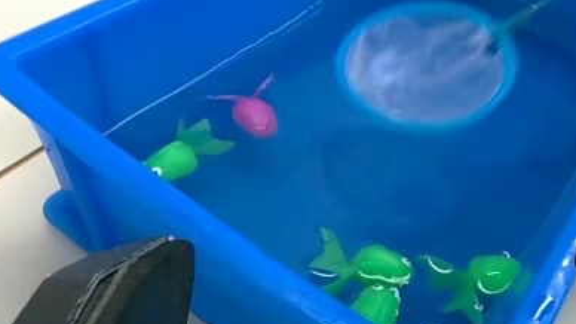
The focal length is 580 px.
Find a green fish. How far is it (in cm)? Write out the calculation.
Position in the image: (374, 266)
Edge pixels: (317, 257), (405, 285)
Size in pixels = √((405 − 317)² + (285 − 257)²) = 92 px
Real size ≈ 3.7 cm
Distance = focal length × real size / size in pixels = 580 × 3.7 / 92 = 23.3 cm
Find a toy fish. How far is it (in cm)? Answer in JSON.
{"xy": [493, 274], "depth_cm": 22.2}
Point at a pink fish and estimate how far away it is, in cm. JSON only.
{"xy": [251, 113], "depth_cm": 24.5}
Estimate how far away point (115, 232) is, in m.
0.206
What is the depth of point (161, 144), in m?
0.251
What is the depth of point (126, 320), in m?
0.069
